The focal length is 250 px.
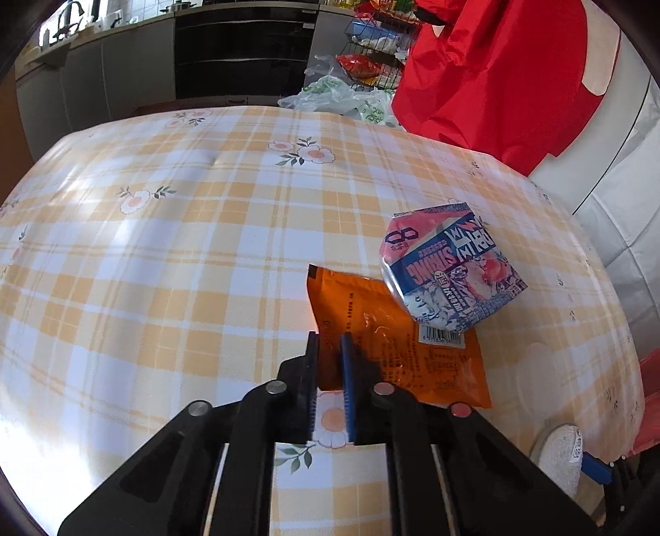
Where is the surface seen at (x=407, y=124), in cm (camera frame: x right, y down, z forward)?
(19.3, -36.4, 52.0)

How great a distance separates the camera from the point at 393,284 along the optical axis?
0.449 feet

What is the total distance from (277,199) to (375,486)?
19.8 cm

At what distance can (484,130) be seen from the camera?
315 millimetres

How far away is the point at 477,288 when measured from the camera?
0.144 meters

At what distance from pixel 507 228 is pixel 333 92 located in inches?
33.86

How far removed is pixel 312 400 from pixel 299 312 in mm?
66

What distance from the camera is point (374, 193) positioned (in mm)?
214

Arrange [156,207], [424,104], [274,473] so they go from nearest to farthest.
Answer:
1. [274,473]
2. [156,207]
3. [424,104]

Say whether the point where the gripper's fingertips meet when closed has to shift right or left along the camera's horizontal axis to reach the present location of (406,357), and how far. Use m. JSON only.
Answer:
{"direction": "right", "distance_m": 0.042}

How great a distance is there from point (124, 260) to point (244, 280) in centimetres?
9.1

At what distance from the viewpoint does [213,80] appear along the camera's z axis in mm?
1173

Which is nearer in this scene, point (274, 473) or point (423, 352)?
point (274, 473)

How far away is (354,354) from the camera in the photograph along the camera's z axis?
0.104m

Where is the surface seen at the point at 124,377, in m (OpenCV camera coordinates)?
(-0.109, 0.055, 0.094)

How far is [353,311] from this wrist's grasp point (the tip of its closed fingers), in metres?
0.021

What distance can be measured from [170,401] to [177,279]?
7.1 cm

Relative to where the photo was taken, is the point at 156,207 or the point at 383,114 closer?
the point at 156,207

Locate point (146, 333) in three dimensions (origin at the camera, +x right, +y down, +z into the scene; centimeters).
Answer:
(-10.0, 3.3, 11.1)

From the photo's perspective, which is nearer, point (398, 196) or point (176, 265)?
point (176, 265)

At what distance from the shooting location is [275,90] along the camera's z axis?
1.326 metres

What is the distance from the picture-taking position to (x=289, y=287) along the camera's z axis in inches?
5.76

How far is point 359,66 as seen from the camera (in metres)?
0.838

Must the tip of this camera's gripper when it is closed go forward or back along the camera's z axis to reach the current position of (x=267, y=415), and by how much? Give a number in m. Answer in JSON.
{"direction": "back", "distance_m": 0.066}

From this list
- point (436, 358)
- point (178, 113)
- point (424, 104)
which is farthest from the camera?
point (424, 104)

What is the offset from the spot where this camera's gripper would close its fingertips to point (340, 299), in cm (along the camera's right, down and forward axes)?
(0.7, -2.1, 1.0)

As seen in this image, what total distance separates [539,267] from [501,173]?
0.690ft
